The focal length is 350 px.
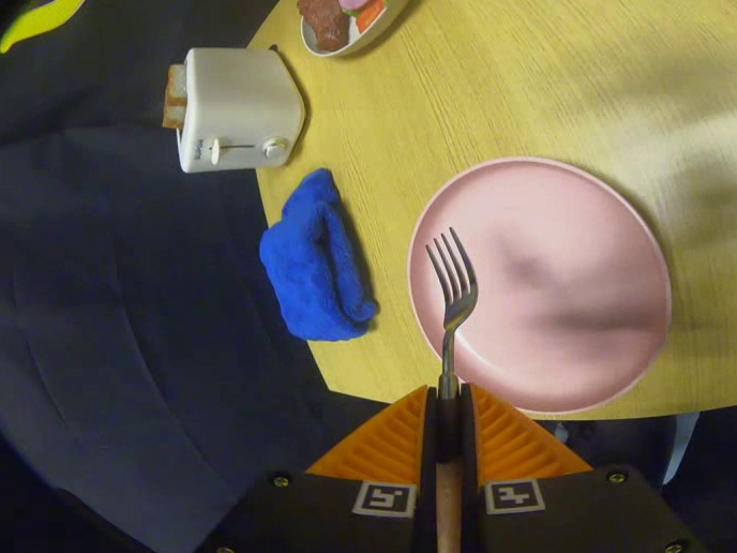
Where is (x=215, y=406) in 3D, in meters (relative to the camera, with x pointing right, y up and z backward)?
(-0.412, -0.380, -0.791)

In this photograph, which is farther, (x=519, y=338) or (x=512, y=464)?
(x=519, y=338)

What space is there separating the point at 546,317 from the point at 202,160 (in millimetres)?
416

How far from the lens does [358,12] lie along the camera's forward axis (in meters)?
0.280

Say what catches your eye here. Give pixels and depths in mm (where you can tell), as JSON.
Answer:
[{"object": "white toaster", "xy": [234, 110], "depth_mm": 345}, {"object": "blue cloth", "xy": [314, 265], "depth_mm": 352}, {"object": "metal fork", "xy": [452, 293]}, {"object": "pink plate", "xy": [571, 282], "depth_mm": 199}, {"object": "wooden table", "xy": [635, 46], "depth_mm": 121}]

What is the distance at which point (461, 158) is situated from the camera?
0.249m

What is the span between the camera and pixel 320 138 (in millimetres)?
398

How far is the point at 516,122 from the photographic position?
20.4 centimetres

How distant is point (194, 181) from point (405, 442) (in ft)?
3.234

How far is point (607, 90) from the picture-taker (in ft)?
0.485

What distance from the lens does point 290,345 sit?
92.6 cm

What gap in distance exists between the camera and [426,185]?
0.284m

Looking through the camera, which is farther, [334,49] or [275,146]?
[275,146]

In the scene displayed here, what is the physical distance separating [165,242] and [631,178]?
0.957 meters

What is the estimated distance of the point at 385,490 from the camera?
2.70 inches

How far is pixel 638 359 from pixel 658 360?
0.020 m

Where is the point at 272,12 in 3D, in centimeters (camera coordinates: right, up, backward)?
(-24.1, 58.3, -48.9)

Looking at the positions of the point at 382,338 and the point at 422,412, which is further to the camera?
the point at 382,338
